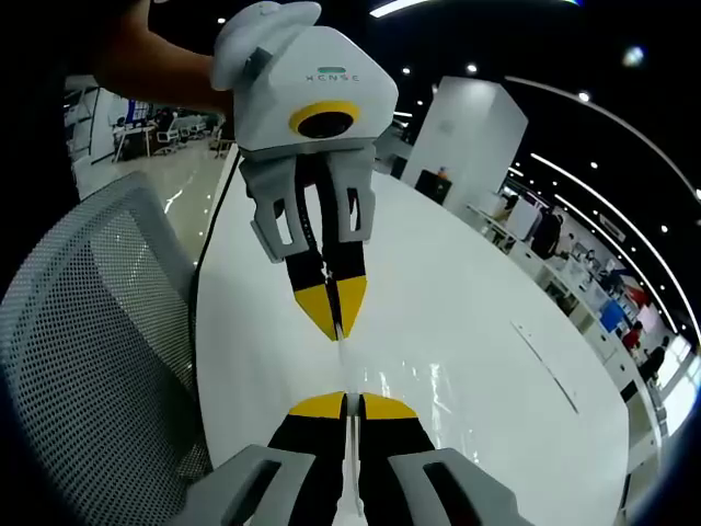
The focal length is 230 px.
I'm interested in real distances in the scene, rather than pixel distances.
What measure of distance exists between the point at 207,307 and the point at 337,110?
24.2 cm

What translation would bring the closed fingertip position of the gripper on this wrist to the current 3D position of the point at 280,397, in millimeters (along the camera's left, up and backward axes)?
(74, -52, -52)

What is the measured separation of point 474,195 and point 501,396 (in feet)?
7.779

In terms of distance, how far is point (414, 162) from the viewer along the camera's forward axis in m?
2.161

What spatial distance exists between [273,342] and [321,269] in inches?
4.56

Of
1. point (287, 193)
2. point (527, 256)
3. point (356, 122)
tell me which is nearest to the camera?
point (356, 122)

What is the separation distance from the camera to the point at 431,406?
0.211 m

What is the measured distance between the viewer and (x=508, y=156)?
190.5cm

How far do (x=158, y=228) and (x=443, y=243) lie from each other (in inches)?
24.62

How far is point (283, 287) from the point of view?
0.290 m

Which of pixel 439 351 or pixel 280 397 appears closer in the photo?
pixel 280 397

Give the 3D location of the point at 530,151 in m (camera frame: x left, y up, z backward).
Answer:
(-2.880, 2.012, -2.460)

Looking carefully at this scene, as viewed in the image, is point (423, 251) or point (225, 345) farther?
point (423, 251)

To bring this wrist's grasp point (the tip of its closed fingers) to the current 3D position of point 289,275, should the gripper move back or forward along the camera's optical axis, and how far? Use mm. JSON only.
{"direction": "forward", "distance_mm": 22}

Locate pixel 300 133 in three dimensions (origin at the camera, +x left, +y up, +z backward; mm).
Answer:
(21, 59, -81)

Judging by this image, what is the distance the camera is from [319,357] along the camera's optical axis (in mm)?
226

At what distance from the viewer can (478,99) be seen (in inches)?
61.58

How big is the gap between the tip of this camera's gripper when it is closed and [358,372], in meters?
0.108

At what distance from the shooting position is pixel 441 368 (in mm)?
257

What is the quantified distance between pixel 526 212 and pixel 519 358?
176.5 cm

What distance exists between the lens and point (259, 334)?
0.736ft

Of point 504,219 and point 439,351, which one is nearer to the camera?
point 439,351

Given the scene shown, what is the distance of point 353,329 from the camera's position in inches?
10.72

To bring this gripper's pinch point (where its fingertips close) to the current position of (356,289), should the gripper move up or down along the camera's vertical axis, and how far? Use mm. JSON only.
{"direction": "up", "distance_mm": 46}

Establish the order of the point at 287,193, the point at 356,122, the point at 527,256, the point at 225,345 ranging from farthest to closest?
1. the point at 527,256
2. the point at 225,345
3. the point at 287,193
4. the point at 356,122

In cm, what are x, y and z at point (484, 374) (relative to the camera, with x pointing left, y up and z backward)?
(-18.7, -13.6, -26.5)

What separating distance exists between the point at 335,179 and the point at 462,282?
414 mm
